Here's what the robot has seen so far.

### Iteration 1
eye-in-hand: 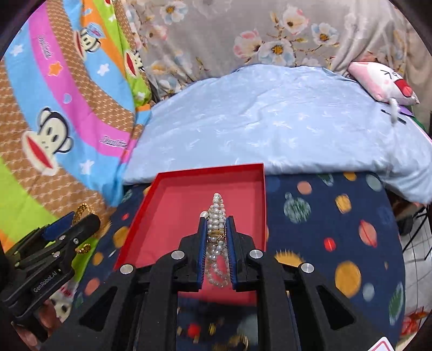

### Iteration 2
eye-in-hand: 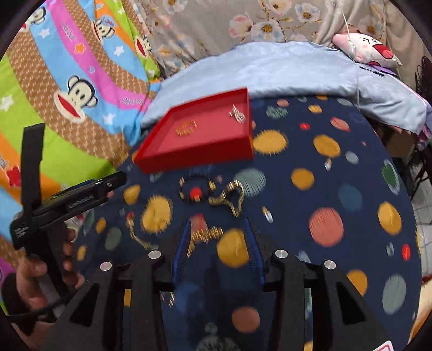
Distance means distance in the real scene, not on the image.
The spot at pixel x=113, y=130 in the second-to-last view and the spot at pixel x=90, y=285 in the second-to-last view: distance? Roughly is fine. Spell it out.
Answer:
five hundred seventeen millimetres

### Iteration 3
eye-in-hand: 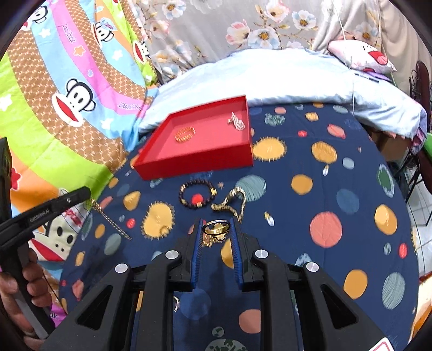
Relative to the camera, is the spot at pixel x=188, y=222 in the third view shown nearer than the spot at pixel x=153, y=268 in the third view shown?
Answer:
no

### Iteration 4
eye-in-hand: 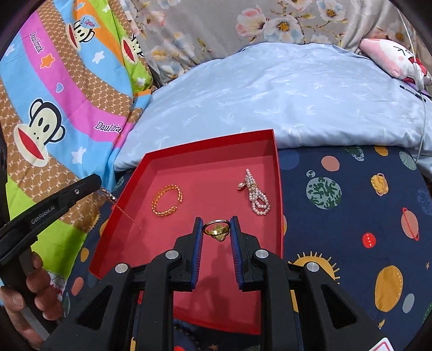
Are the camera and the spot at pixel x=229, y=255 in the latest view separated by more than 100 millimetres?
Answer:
yes

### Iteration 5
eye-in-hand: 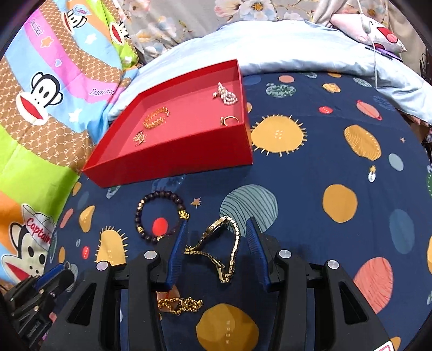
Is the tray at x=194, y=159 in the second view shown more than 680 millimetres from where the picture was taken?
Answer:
no

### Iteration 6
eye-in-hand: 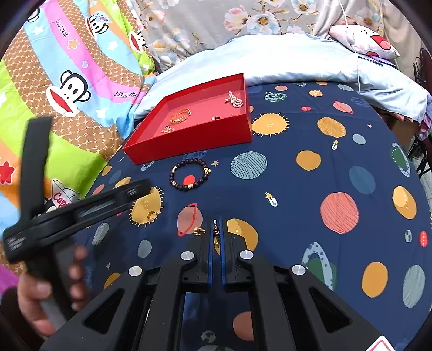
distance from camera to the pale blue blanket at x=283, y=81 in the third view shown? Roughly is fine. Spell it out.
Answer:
four hundred seventy-two millimetres
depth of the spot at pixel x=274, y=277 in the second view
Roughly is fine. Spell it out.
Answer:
sixty-five millimetres
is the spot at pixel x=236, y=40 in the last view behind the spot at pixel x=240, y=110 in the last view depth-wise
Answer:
yes
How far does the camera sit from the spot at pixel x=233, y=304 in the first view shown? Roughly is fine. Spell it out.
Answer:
one hundred ninety millimetres
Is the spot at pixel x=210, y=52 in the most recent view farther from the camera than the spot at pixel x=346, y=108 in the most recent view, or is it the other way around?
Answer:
the spot at pixel x=210, y=52 in the most recent view
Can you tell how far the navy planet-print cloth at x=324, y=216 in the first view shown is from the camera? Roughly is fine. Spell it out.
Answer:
two hundred forty-seven millimetres
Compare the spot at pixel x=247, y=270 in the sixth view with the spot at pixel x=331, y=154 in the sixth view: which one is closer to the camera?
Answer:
the spot at pixel x=247, y=270 in the sixth view
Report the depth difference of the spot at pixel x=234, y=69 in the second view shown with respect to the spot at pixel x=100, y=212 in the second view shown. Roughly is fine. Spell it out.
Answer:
three hundred three millimetres
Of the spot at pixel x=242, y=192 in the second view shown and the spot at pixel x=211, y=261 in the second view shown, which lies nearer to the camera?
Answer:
the spot at pixel x=211, y=261 in the second view shown
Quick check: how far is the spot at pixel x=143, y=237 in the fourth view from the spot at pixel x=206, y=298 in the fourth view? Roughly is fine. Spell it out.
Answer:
one hundred thirty-eight millimetres
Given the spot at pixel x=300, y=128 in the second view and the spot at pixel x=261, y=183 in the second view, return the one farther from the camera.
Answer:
the spot at pixel x=300, y=128 in the second view
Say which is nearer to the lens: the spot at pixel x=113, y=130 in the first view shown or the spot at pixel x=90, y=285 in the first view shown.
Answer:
the spot at pixel x=90, y=285 in the first view shown
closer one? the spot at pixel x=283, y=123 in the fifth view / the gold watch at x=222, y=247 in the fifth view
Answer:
the gold watch at x=222, y=247 in the fifth view
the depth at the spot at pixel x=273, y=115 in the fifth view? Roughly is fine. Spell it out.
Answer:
one hundred ninety-eight millimetres
